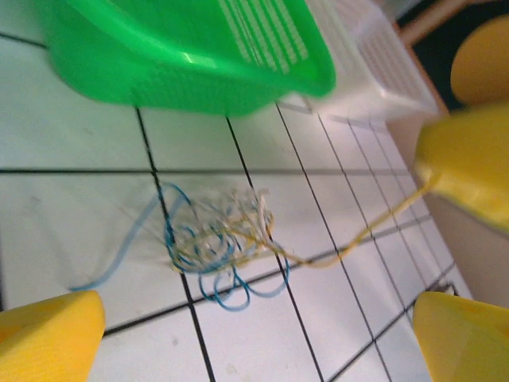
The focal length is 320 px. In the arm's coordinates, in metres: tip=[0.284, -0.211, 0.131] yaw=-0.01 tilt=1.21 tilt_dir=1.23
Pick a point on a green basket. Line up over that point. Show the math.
Green basket: at (227, 57)
Going straight down, the gripper lands at: (107, 354)
Offset right in the picture ≈ -0.007 m, after correcting for the viewing angle (in raw pixels, the point is right of the landing spot)
Offset up in the picture ≈ 0.148 m
Picture right, in the arm's axes = (cos(yaw), sin(yaw)) = (cos(-0.01), sin(-0.01)) = (1.000, -0.010)
Picture up, in the arm's axes = (-sin(yaw), cos(yaw)) = (0.010, 1.000)
Move = offset right × picture right + offset up × picture up = -0.007 × (1.000, -0.010) + 0.148 × (0.010, 1.000) = (-0.006, 0.148) m
New position = tip + move = (0.284, -0.211) + (-0.006, 0.148) = (0.278, -0.063) m
Length of the move = √((-0.006)² + 0.148²) = 0.148 m
Already lined up (within 0.02 m)? 0.148 ≥ 0.02, so no
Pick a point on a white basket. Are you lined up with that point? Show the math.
White basket: at (375, 99)
Going straight down, the gripper lands at: (107, 354)
Offset right in the picture ≈ 0.225 m
Offset up in the picture ≈ 0.310 m
Picture right, in the arm's axes = (cos(yaw), sin(yaw)) = (cos(-0.01), sin(-0.01)) = (1.000, -0.010)
Picture up, in the arm's axes = (-sin(yaw), cos(yaw)) = (0.010, 1.000)
Move = offset right × picture right + offset up × picture up = 0.225 × (1.000, -0.010) + 0.310 × (0.010, 1.000) = (0.228, 0.308) m
New position = tip + move = (0.284, -0.211) + (0.228, 0.308) = (0.512, 0.097) m
Length of the move = √(0.228² + 0.308²) = 0.383 m
Lined up (within 0.02 m)? 0.383 ≥ 0.02, so no
